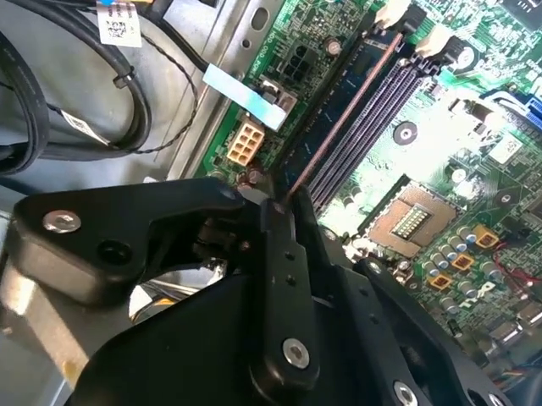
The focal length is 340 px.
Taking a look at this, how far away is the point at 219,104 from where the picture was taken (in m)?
0.162

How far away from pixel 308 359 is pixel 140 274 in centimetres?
3.7

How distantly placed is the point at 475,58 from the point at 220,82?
113mm

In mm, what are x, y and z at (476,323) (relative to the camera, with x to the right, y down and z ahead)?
(149, 87, 239)

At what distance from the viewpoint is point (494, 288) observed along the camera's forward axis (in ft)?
0.727

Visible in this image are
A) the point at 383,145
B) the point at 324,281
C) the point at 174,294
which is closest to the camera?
the point at 324,281

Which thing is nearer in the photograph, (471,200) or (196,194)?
(196,194)

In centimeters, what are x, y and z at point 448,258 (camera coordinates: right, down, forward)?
(10.5, 3.3, 19.7)

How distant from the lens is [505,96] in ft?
0.469

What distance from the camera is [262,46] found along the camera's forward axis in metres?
0.141

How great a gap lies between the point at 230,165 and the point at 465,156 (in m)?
0.120

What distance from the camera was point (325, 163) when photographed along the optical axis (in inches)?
6.43

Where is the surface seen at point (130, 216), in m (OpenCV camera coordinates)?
(-0.033, 0.003, 0.079)

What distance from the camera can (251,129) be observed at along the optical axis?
14.9 cm

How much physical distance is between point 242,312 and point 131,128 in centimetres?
12.8

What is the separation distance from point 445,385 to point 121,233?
8.4 cm

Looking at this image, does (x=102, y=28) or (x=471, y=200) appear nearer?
(x=102, y=28)

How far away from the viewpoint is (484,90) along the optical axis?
0.154m

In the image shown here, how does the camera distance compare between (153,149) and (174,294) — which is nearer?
(153,149)

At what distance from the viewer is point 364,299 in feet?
0.284

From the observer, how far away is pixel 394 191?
0.590 feet

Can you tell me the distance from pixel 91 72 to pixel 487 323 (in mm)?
295

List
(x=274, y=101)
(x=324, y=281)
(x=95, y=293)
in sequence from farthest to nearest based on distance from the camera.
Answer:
(x=274, y=101)
(x=324, y=281)
(x=95, y=293)
